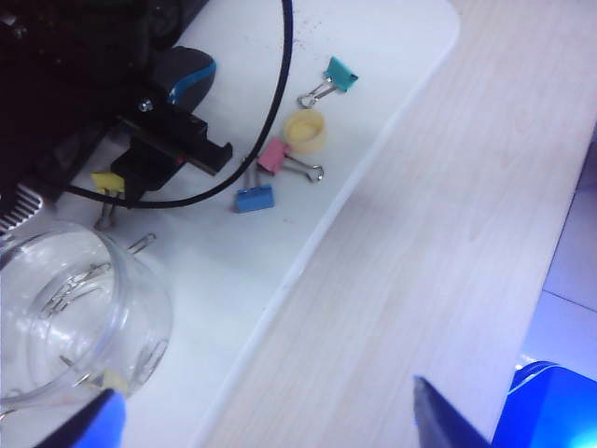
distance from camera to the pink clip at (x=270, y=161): 31.3 cm
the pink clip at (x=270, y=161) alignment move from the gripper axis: 1.9 cm to the left / 3.1 cm down
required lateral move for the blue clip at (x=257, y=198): left
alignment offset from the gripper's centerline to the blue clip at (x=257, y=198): 2.7 cm to the left / 4.9 cm down
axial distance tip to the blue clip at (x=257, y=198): 20.6 cm
